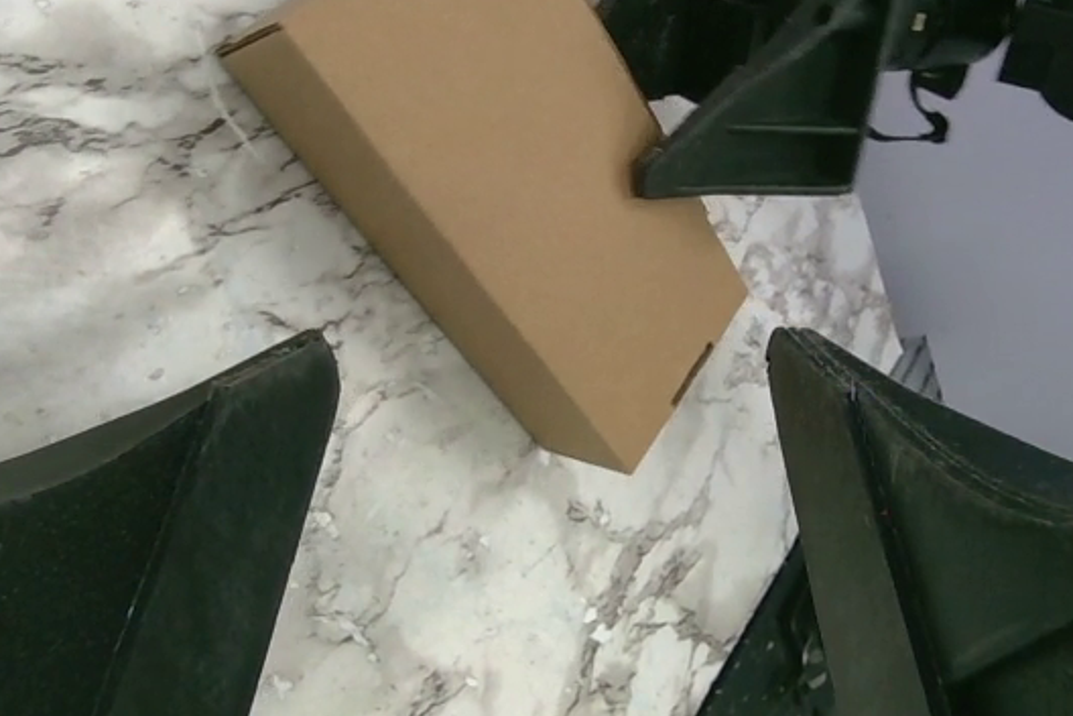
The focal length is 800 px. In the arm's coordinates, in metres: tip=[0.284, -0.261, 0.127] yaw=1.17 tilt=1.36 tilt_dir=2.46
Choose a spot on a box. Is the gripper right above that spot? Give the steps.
Box: at (446, 80)
Spot straight below the gripper: (227, 407)
Gap right in the picture ≈ 0.018 m
Gap up in the picture ≈ 0.087 m
Picture right, in the arm's axes = (cos(yaw), sin(yaw)) = (cos(1.17), sin(1.17)) = (0.390, 0.921)
Picture up, in the arm's axes = (-sin(yaw), cos(yaw)) = (-0.921, 0.390)
Move = gap right × picture right + gap up × picture up = 0.018 × (0.390, 0.921) + 0.087 × (-0.921, 0.390) = (-0.073, 0.051) m
New position = tip + move = (0.284, -0.261) + (-0.073, 0.051) = (0.211, -0.210) m
Distance to move = √((-0.073)² + 0.051²) = 0.089 m
Lined up (within 0.02 m)? 0.089 ≥ 0.02, so no
